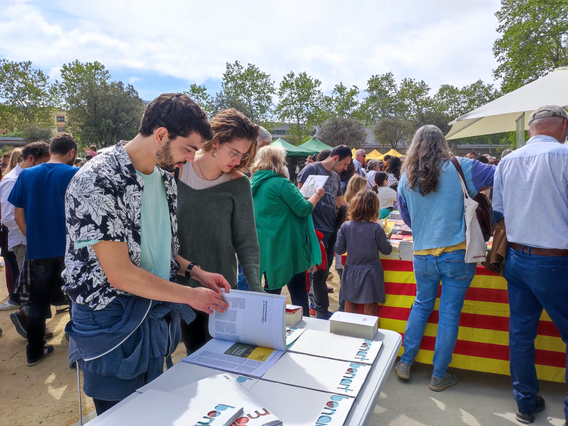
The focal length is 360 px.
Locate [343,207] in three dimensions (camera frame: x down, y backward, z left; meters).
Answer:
(-0.06, -3.82, -0.63)

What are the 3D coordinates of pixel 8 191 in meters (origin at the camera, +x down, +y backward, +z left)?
(-0.22, -3.67, 2.79)

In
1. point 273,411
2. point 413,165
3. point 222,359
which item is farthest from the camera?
point 413,165

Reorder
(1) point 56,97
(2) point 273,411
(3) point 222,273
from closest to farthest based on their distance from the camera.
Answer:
(2) point 273,411 < (3) point 222,273 < (1) point 56,97

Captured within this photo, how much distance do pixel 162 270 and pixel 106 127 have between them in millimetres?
24750

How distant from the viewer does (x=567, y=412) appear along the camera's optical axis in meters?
2.06

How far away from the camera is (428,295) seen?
8.11 feet

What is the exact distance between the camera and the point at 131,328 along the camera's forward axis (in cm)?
111

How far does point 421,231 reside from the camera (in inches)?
95.6

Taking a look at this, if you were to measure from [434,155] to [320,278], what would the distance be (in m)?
1.68

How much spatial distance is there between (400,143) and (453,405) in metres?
54.2

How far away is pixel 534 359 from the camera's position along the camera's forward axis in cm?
216

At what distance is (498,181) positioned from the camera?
7.30ft

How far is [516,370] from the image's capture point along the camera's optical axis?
2197 mm

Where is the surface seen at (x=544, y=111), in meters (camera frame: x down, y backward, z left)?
(-0.60, -2.14, -1.54)

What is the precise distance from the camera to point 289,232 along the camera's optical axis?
2654 mm

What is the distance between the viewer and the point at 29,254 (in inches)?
113

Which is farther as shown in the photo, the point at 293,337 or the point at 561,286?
the point at 561,286

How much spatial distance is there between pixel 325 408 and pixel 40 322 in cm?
292

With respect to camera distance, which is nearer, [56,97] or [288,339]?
[288,339]

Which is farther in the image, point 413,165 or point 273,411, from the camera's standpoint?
point 413,165

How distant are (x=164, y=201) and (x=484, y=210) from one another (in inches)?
80.5

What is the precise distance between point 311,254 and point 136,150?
6.28ft
